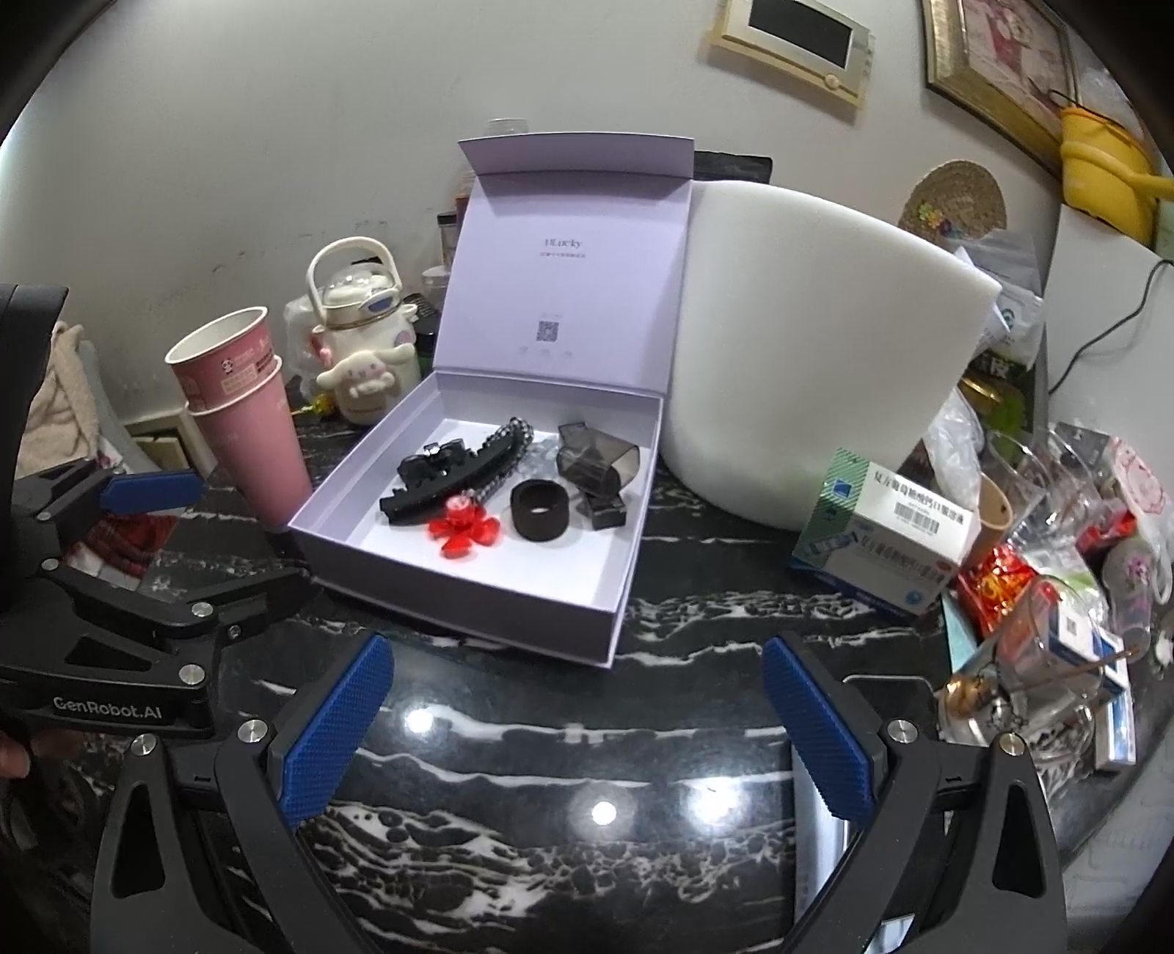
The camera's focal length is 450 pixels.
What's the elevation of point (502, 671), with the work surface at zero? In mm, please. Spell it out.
Zero millimetres.
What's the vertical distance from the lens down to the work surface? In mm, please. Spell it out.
Two hundred forty-seven millimetres.
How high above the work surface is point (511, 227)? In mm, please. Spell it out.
One hundred eighty-five millimetres.
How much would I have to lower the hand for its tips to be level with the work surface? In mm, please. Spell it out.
One hundred thirty-two millimetres.
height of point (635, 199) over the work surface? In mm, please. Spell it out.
Two hundred fifteen millimetres.
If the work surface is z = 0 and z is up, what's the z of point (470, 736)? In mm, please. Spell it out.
Zero millimetres.
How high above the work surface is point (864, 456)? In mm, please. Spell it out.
Ninety-two millimetres.
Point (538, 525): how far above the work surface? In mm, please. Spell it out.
Twenty millimetres.
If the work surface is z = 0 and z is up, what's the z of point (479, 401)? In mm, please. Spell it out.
Thirty millimetres.
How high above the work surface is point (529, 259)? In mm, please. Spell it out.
One hundred fifty-six millimetres.
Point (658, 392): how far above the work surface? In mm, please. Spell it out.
Sixty-two millimetres.
